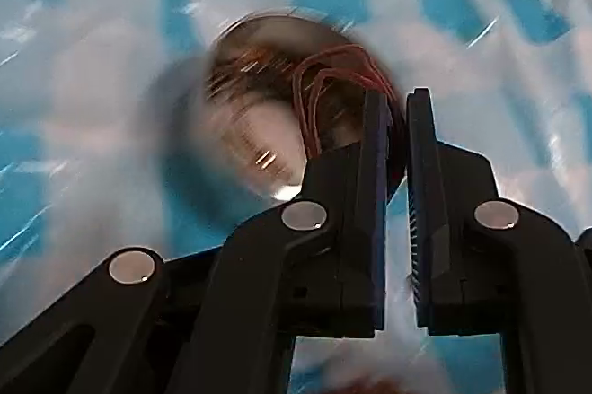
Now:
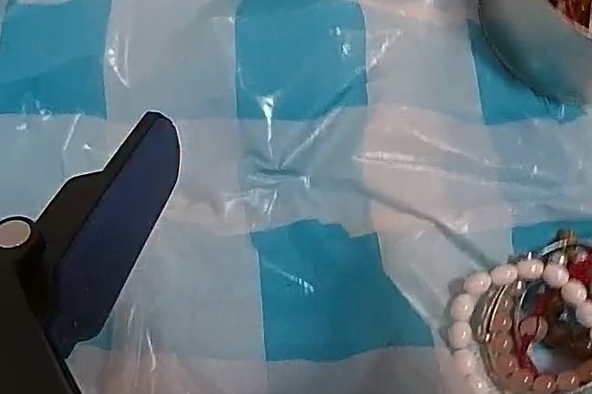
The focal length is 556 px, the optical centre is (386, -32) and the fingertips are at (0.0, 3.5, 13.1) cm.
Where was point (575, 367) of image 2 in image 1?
out of view
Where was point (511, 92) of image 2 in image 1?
[206, 234]
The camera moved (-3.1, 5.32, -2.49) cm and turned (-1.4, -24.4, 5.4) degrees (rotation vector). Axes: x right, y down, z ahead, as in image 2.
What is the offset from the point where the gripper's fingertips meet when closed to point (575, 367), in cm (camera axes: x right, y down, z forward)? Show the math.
Match in image 1: out of view, so can't triangulate
Depth ≈ 15.1 cm
Right of the camera ≈ 6.7 cm
Down from the camera ≈ 14.2 cm
Offset = (right, down, depth) − fingertips = (6.7, 14.2, 15.1) − (0.0, 3.5, 13.1) = (6.7, 10.7, 2.0) cm
Between the fingers? no
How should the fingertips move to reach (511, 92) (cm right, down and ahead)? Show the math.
Match in image 1: (206, 234)
Lens distortion: too large to triangulate
Depth ≈ 24.3 cm
Right of the camera ≈ 5.6 cm
Down from the camera ≈ 5.6 cm
Offset = (right, down, depth) − fingertips = (5.6, 5.6, 24.3) − (0.0, 3.5, 13.1) = (5.6, 2.1, 11.2) cm
Between the fingers? no
